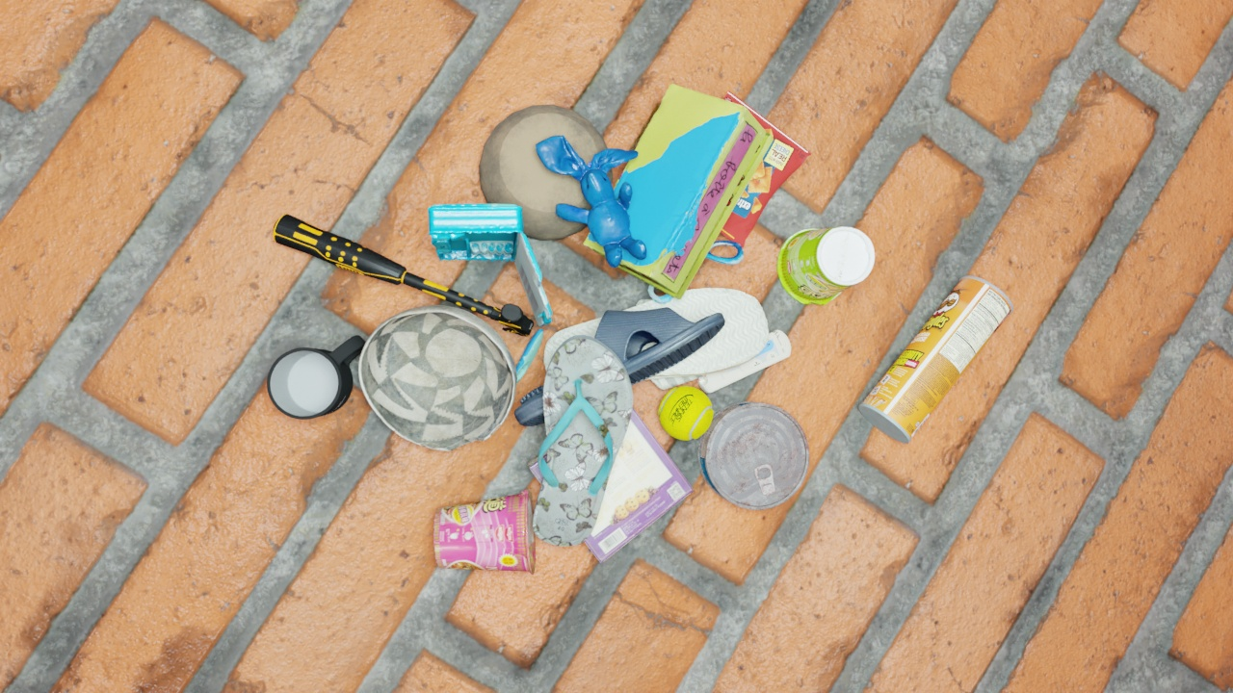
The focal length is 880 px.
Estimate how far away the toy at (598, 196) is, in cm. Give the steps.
Edge pixels: (612, 148), (612, 267)
Actual size across the line of sight: about 13.2 cm
Size in the image = 267 - 148 = 119 px
Distance from the camera = focal length * actual size / size in the image = 880 * 13.2 / 119 = 97.6 cm
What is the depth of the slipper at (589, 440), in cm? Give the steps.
Edge pixels: (591, 336), (577, 545)
Actual size across the line of sight: about 23.0 cm
Size in the image = sqrt((591 - 577)^2 + (545 - 336)^2) = 209 px
Distance from the camera = focal length * actual size / size in the image = 880 * 23.0 / 209 = 96.8 cm
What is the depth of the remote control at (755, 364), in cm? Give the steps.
Edge pixels: (704, 391), (788, 338)
Actual size across the line of sight: about 12.5 cm
Size in the image = sqrt((788 - 704)^2 + (391 - 338)^2) = 99 px
Distance from the camera = focal length * actual size / size in the image = 880 * 12.5 / 99 = 111.1 cm
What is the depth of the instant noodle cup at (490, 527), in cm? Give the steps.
Edge pixels: (433, 533), (533, 533)
Actual size across the line of sight: about 11.6 cm
Size in the image = 533 - 433 = 100 px
Distance from the camera = focal length * actual size / size in the image = 880 * 11.6 / 100 = 102.1 cm
